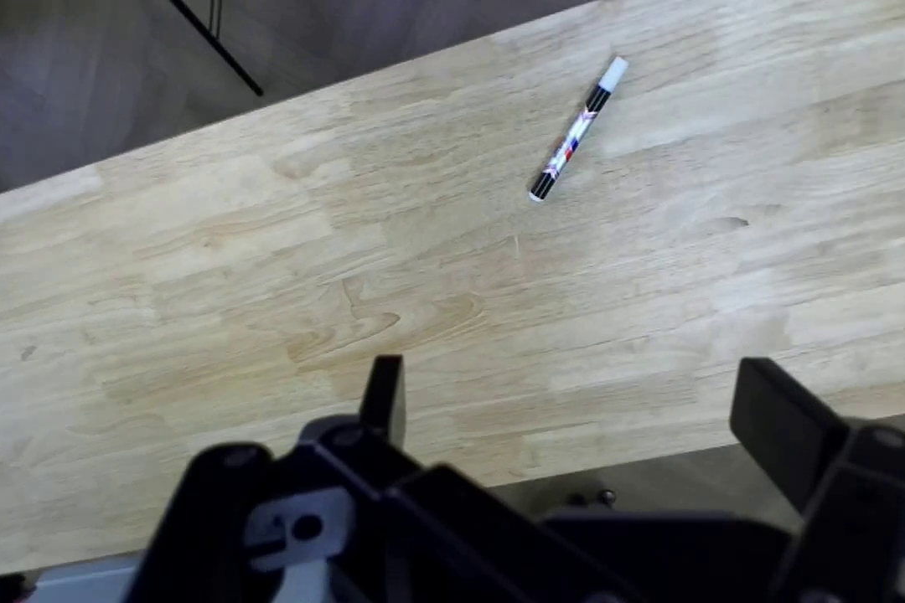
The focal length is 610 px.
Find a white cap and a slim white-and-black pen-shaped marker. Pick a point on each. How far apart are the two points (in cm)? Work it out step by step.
White cap: pixel (619, 64), depth ≈ 54.2 cm
Slim white-and-black pen-shaped marker: pixel (541, 187), depth ≈ 59.3 cm
Gap in the image plane ≈ 11.6 cm
Depth gap = 59.3 - 54.2 = 5.1 cm
Total distance = √(gap in the image plane² + depth gap²) = √(11.6² + 5.1²) = 12.7 cm
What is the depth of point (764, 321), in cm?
65.7
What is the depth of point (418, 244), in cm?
64.9
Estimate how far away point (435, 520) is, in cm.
8.7
